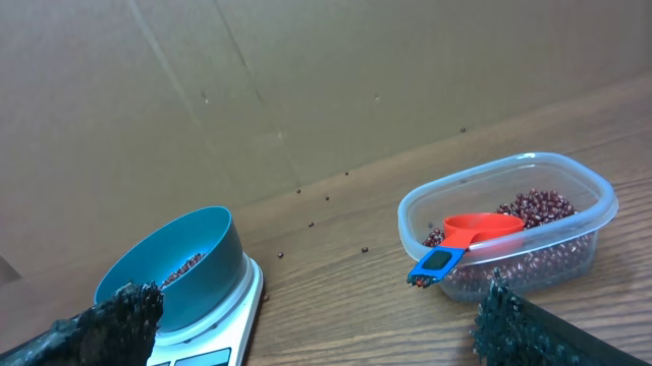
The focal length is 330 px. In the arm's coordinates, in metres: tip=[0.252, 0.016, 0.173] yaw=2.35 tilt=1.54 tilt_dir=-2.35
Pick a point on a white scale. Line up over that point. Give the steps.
White scale: at (209, 344)
Where the gripper would land: below the image
Gap right in the image ≈ -0.195 m
Gap up in the image ≈ 0.158 m
Image right, in the arm's axes = (cos(yaw), sin(yaw)) = (cos(2.35), sin(2.35)) = (-0.703, 0.711)
Image up, in the arm's axes = (-sin(yaw), cos(yaw)) = (-0.711, -0.703)
Move = gap right · image right + gap up · image up = -0.195 · (-0.703, 0.711) + 0.158 · (-0.711, -0.703) = (0.025, -0.250) m
New position = tip + move = (0.252, 0.016) + (0.025, -0.250) = (0.277, -0.234) m
Distance to move = √(0.025² + (-0.250)²) = 0.251 m
Already lined up (within 0.02 m)? 0.251 ≥ 0.02, so no
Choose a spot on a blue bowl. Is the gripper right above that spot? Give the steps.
Blue bowl: at (202, 233)
Where the gripper would land: below the image
Gap right in the image ≈ -0.231 m
Gap up in the image ≈ 0.307 m
Image right, in the arm's axes = (cos(yaw), sin(yaw)) = (cos(2.35), sin(2.35)) = (-0.703, 0.711)
Image up, in the arm's axes = (-sin(yaw), cos(yaw)) = (-0.711, -0.703)
Move = gap right · image right + gap up · image up = -0.231 · (-0.703, 0.711) + 0.307 · (-0.711, -0.703) = (-0.056, -0.380) m
New position = tip + move = (0.252, 0.016) + (-0.056, -0.380) = (0.196, -0.364) m
Distance to move = √((-0.056)² + (-0.380)²) = 0.384 m
Lined up (within 0.02 m)? 0.384 ≥ 0.02, so no
